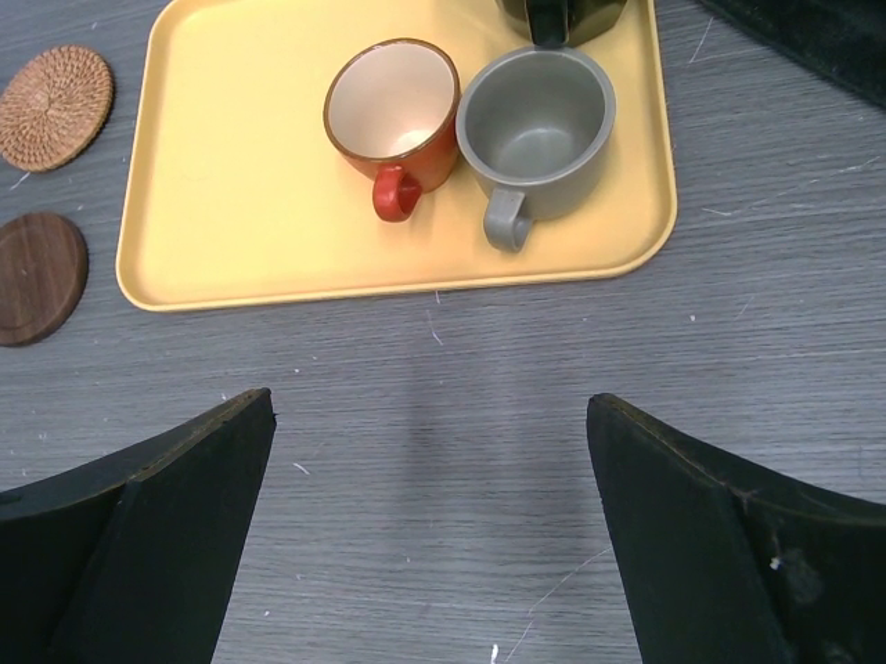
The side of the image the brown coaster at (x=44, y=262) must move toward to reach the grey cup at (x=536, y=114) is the right.
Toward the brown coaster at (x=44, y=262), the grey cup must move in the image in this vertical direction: down.
